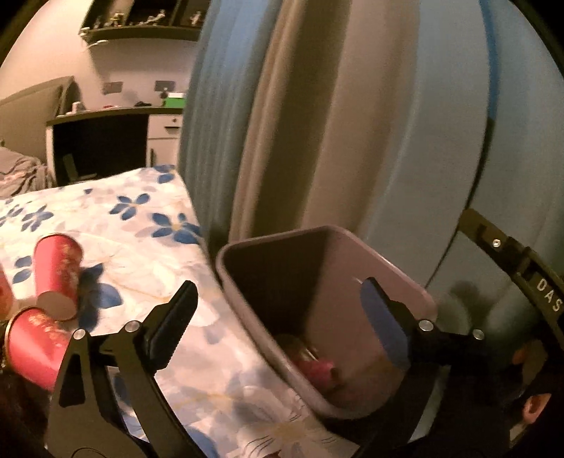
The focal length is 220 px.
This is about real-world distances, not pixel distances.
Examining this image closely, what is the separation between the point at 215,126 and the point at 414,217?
1.871ft

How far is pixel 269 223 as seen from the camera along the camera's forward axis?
43.0 cm

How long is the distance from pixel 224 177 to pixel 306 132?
25.0 cm

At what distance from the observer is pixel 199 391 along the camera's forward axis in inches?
5.06

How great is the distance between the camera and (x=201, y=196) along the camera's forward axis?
2.436 feet

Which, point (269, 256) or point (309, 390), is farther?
point (269, 256)

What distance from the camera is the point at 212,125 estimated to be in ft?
2.001

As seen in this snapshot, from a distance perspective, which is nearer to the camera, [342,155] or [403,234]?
[403,234]

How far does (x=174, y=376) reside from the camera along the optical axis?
0.133m

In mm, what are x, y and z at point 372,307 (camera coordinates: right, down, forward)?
(46, 41, 95)

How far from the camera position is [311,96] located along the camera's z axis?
31.4 centimetres

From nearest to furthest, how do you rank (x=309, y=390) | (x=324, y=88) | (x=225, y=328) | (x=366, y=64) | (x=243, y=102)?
(x=309, y=390)
(x=225, y=328)
(x=366, y=64)
(x=324, y=88)
(x=243, y=102)

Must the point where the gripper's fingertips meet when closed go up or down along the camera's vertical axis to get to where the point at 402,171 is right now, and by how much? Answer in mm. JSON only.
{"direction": "up", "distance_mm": 110}

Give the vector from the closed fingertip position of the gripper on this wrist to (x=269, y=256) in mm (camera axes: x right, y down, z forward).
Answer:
(-14, 9, 158)

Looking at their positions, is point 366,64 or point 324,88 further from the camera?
point 324,88

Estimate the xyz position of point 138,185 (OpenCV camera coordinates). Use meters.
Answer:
(-0.323, -0.090, 0.410)

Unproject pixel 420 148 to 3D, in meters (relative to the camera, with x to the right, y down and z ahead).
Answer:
(0.191, -0.102, 0.231)

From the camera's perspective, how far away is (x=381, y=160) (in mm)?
295

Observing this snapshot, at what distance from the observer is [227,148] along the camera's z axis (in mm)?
482

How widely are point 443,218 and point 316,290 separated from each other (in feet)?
0.881

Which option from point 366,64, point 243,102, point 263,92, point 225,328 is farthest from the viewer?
point 243,102

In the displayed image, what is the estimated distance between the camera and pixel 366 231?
34.0cm

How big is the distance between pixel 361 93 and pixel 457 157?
0.168 m

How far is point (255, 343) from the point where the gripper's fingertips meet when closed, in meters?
0.092

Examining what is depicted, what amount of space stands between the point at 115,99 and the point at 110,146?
52.9cm

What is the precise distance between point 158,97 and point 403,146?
181.2 cm

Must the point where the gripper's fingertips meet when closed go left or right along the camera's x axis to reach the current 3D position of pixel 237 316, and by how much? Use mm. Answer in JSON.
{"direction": "left", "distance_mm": 44}
